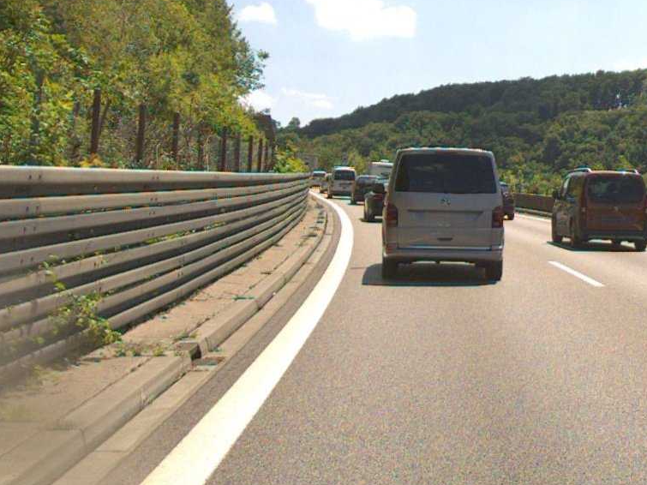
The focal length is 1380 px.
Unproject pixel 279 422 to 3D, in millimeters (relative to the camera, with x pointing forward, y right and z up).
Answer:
(8808, -260, -1070)

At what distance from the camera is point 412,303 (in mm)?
16971

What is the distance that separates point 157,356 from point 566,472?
15.2 feet

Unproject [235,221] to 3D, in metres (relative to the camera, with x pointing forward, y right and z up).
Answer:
(19.73, -1.21, 0.28)

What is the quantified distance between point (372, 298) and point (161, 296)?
4306 millimetres

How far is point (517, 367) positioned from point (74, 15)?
617 inches

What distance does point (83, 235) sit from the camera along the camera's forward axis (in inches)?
424

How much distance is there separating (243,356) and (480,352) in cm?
208

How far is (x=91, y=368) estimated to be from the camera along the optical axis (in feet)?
33.9

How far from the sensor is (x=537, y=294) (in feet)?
61.3

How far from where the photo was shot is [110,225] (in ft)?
38.3

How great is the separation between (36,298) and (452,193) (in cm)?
1104

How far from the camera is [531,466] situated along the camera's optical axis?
745 cm

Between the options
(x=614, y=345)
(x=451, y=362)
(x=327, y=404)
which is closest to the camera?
(x=327, y=404)

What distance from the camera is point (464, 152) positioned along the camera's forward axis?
66.3 feet

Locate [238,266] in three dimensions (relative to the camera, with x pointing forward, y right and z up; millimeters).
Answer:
(20910, -1238, -328)

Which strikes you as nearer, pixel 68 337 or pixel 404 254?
pixel 68 337

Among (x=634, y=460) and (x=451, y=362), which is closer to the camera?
(x=634, y=460)

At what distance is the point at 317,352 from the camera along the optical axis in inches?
485

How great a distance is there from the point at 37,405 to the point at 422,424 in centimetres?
235

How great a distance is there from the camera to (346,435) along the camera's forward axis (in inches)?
333

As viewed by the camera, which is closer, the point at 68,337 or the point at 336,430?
the point at 336,430

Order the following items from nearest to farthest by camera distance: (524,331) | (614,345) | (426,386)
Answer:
1. (426,386)
2. (614,345)
3. (524,331)
